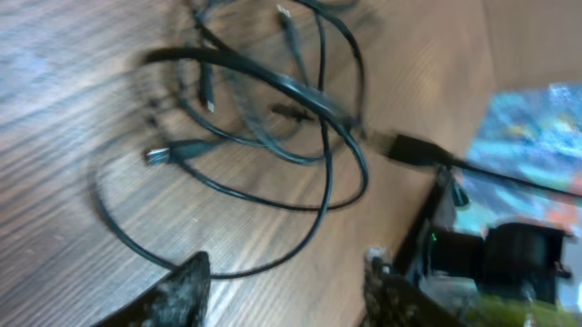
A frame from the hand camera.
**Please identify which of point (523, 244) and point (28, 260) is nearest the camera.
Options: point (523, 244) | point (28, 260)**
point (28, 260)

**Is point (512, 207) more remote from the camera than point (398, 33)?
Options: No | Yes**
Yes

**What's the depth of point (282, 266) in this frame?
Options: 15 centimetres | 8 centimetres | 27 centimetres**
27 centimetres

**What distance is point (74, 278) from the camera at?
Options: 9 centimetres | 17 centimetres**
17 centimetres

